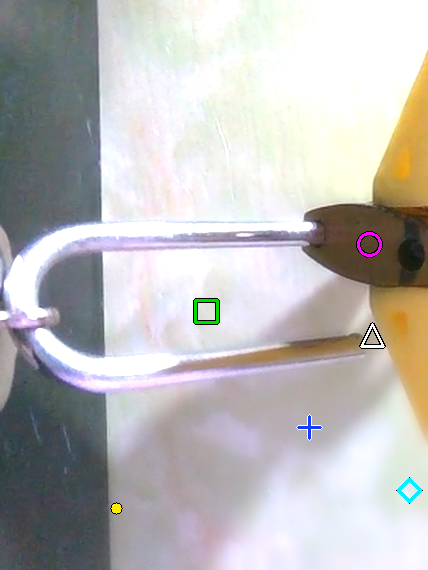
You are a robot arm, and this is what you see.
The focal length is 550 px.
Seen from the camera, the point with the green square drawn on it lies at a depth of 5 in.
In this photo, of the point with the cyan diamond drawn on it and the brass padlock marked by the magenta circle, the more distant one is the point with the cyan diamond drawn on it.
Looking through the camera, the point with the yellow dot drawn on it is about 5 in away.
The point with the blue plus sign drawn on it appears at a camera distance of 5 in.
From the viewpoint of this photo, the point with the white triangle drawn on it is 5 in away.
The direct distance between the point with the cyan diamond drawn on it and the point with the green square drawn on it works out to 2 in.
